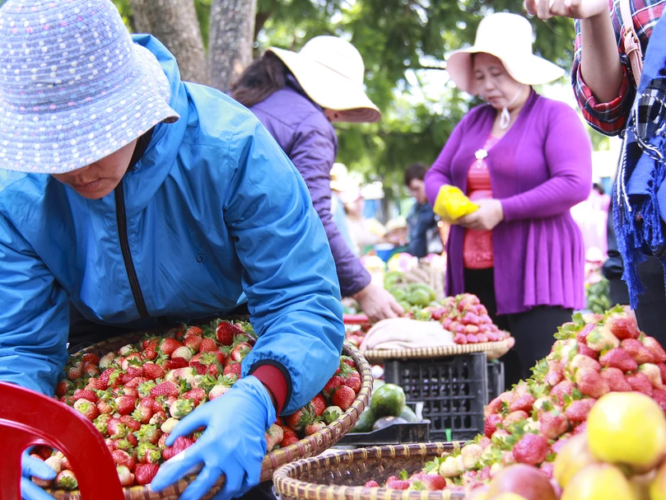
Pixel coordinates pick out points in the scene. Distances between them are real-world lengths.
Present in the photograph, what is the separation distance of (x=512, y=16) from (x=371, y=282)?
166cm

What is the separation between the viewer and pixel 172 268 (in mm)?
2014

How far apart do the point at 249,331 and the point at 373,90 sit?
725 cm

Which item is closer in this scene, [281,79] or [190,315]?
[190,315]

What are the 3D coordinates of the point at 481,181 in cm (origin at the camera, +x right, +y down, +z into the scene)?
(73, -34, 409)

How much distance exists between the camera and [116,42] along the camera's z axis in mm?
1741

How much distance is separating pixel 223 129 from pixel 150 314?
52cm

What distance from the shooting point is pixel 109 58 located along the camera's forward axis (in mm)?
1718

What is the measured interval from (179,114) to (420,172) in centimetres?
773

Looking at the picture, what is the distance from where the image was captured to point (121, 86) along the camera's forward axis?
174 cm

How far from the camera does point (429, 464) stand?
1.79 metres

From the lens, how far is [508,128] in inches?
158

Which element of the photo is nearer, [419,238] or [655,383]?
[655,383]

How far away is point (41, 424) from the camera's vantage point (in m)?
1.47

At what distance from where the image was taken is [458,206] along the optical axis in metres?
3.83

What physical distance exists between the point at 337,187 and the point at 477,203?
668 centimetres

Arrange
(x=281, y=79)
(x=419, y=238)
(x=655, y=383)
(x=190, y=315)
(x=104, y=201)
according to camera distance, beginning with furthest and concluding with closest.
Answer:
1. (x=419, y=238)
2. (x=281, y=79)
3. (x=190, y=315)
4. (x=104, y=201)
5. (x=655, y=383)

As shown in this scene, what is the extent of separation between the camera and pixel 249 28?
617 centimetres

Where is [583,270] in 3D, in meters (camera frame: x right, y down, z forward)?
(1.23, 0.10, 4.07)

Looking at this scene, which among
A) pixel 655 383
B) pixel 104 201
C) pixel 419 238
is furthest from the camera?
pixel 419 238

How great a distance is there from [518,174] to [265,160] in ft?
7.18

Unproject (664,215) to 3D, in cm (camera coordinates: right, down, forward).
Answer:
(62, -6, 155)

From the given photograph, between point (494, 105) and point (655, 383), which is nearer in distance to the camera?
point (655, 383)
